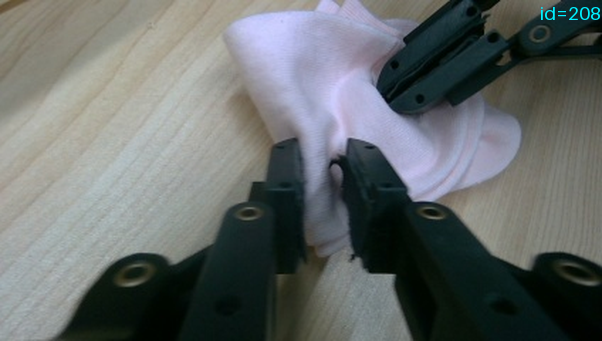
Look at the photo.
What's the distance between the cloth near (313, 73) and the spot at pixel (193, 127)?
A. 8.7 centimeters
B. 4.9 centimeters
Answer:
B
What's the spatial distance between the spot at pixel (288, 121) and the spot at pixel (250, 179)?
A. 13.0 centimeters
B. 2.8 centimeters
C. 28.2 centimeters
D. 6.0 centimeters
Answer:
B
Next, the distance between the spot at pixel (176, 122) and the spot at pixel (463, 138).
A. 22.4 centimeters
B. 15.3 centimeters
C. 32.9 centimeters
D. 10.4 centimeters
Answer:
D
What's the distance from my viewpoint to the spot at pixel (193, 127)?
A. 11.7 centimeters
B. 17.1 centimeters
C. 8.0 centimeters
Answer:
A
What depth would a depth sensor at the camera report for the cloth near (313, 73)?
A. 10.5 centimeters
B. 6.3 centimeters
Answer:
A
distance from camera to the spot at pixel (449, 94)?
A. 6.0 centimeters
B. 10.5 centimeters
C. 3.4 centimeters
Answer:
B
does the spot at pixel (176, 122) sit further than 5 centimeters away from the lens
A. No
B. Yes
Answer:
B
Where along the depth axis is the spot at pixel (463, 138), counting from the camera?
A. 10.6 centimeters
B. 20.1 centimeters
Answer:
A
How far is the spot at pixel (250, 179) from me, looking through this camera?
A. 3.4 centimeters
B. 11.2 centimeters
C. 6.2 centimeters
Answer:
B
